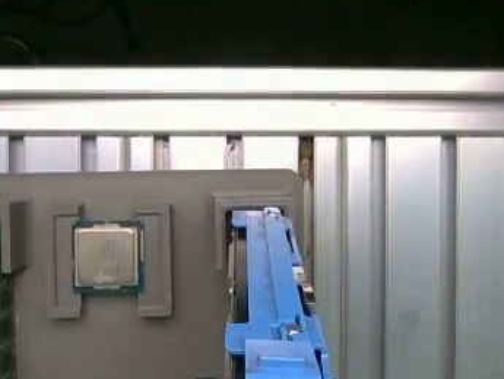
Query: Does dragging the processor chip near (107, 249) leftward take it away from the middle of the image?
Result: Yes.
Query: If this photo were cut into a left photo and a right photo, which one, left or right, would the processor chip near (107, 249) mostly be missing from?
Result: Right.
